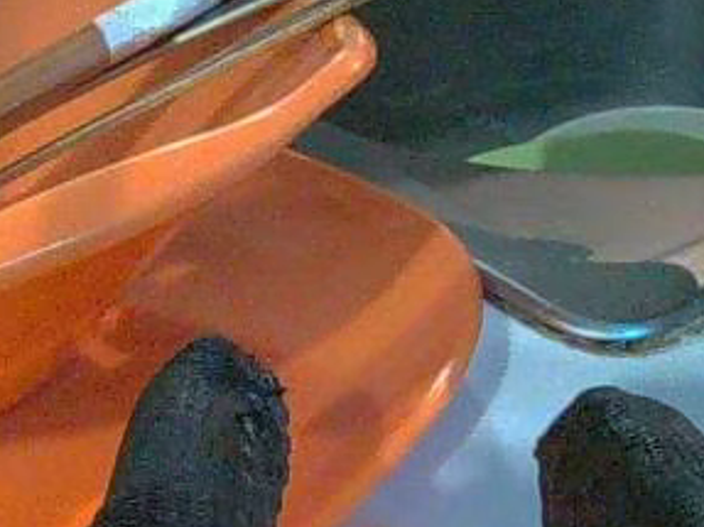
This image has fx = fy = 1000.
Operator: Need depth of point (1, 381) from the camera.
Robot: About 6 inches.
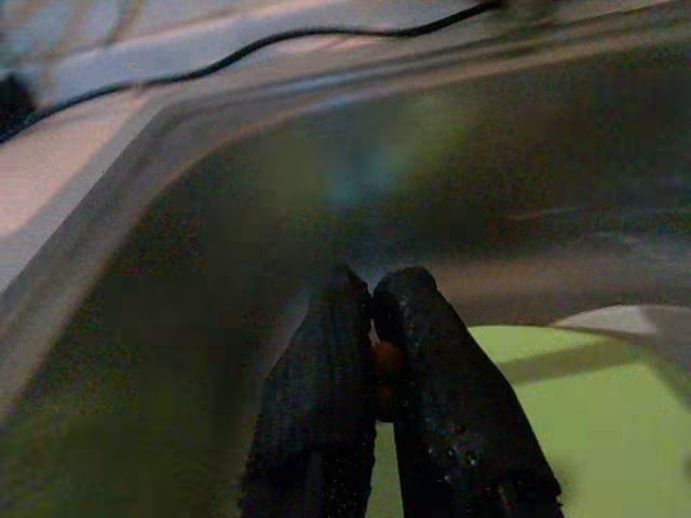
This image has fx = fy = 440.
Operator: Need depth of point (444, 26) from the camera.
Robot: About 12 inches.
